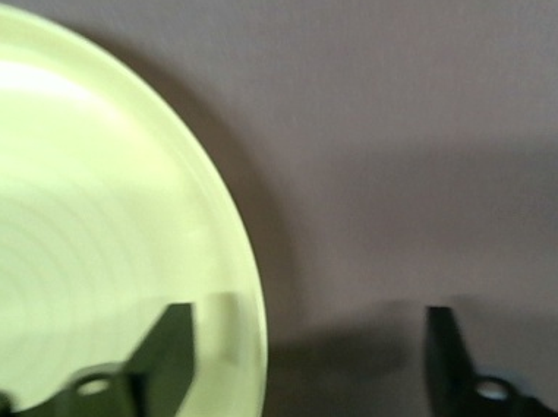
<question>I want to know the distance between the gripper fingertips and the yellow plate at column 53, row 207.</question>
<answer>3 in</answer>
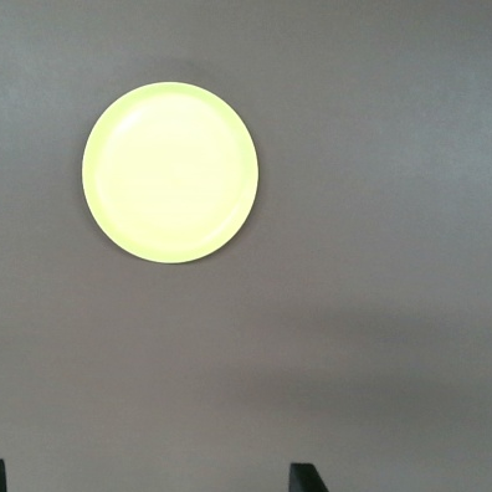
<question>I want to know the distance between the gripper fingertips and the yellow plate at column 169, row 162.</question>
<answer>16 in</answer>
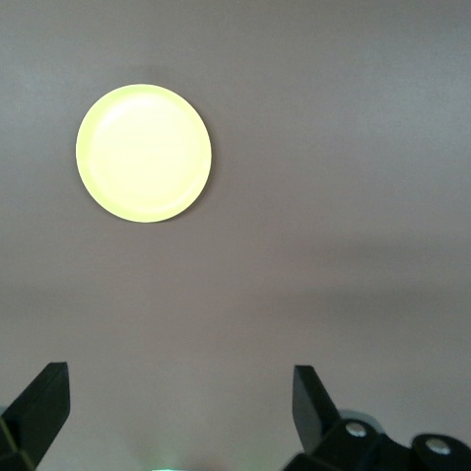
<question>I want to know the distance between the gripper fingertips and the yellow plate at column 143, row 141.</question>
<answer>16 in</answer>
